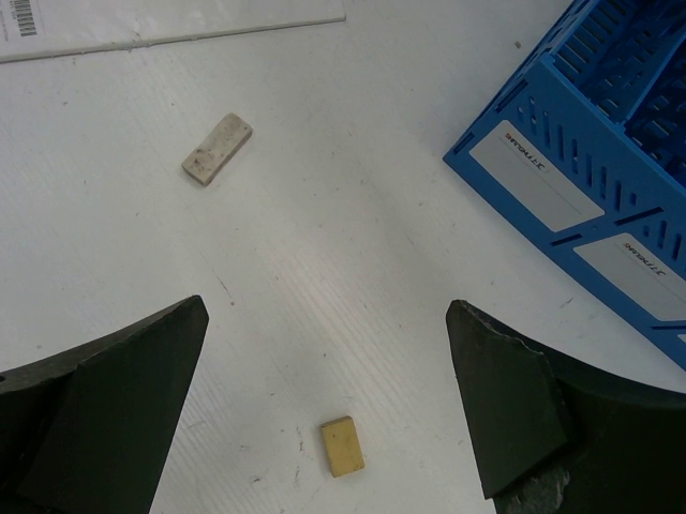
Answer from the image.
> If detections are sorted by top-left-origin y in descending order, which comes first, the small yellow eraser at x=341, y=446 or the grey eraser at x=217, y=148?
the small yellow eraser
> In a NumPy image array indexed as img[row, col] with row 0 at the top, is the row index of the grey eraser at x=217, y=148 smaller than that of the small yellow eraser at x=341, y=446?
yes
> A crop window is centered on the small yellow eraser at x=341, y=446. To re-center it on the grey eraser at x=217, y=148, which way should it slide, right or left?
left
> If you stood in front of the camera looking at it, would the grey eraser at x=217, y=148 be on your right?
yes
